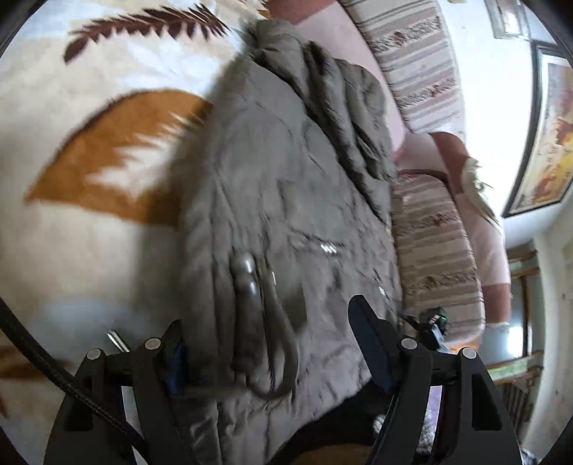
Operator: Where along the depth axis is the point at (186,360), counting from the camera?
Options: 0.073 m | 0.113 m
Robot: 0.073 m
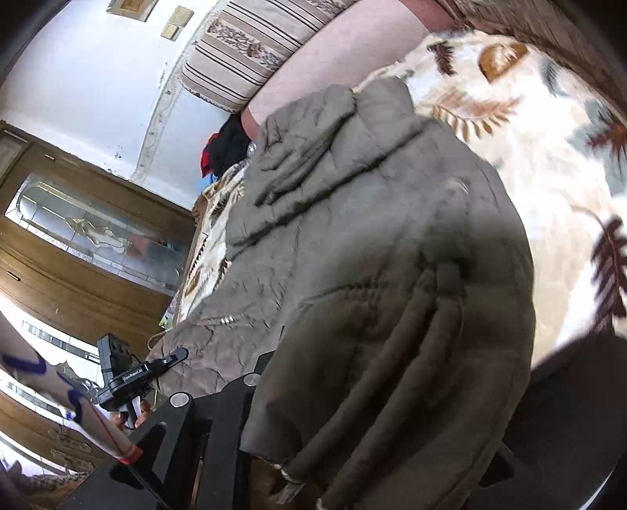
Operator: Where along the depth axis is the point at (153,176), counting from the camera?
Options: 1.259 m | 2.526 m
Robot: 1.259 m
